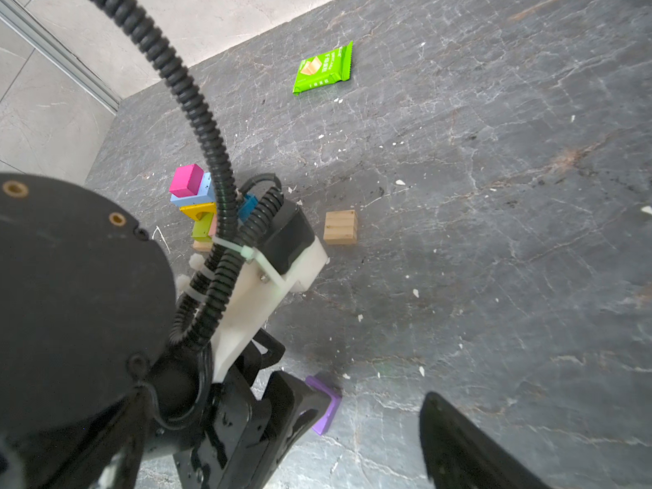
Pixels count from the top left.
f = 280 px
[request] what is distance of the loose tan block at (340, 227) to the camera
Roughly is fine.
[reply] 277 millimetres
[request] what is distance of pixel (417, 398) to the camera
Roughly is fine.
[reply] 219 millimetres
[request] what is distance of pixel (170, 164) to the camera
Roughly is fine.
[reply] 464 millimetres
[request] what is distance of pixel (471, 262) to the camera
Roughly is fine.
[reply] 241 millimetres
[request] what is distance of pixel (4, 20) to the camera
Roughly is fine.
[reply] 508 millimetres
